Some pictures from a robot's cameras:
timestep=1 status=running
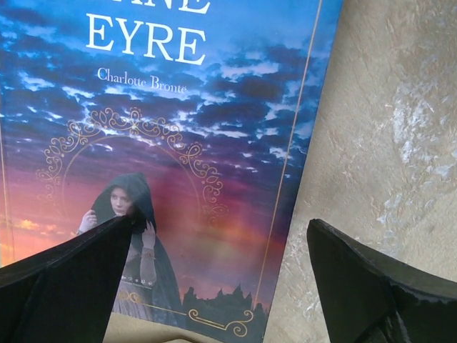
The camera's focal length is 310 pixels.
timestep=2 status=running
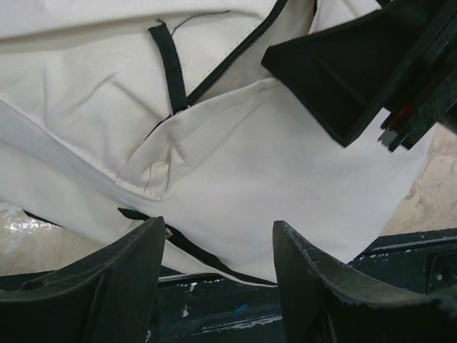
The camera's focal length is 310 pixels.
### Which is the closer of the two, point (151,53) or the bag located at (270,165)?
point (151,53)

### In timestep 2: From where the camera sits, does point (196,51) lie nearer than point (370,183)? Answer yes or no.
Yes.

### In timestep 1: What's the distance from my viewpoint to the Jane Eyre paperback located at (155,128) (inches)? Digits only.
5.4

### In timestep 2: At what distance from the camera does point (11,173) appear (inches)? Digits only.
8.8

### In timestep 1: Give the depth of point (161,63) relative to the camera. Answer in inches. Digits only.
5.0

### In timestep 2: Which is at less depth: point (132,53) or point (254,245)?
point (132,53)

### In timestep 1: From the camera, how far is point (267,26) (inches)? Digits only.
4.6

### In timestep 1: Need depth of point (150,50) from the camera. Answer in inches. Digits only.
5.0

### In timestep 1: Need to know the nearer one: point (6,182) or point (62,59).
point (62,59)

